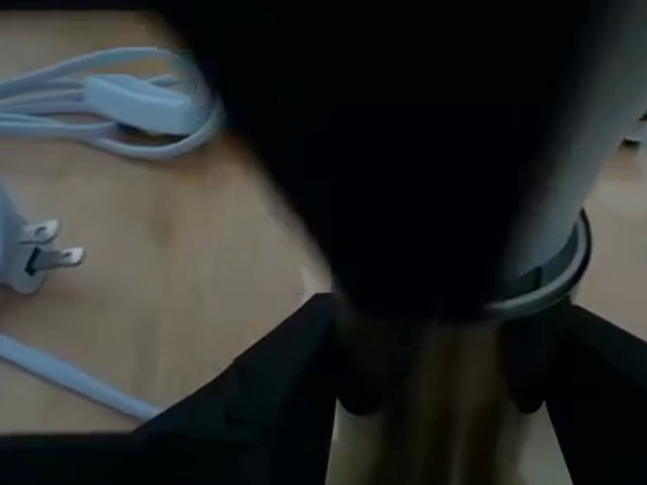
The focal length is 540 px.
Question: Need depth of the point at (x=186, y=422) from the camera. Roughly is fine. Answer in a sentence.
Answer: It's about 6 cm away.

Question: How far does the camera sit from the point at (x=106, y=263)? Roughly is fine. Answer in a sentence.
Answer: It's roughly 19 cm from the lens.

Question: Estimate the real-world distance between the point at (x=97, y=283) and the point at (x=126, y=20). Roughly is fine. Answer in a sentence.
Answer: It comes to 24 cm.

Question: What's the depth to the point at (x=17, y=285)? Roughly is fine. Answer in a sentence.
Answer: The depth is 17 cm.

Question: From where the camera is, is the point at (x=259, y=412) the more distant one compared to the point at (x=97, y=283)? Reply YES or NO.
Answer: NO

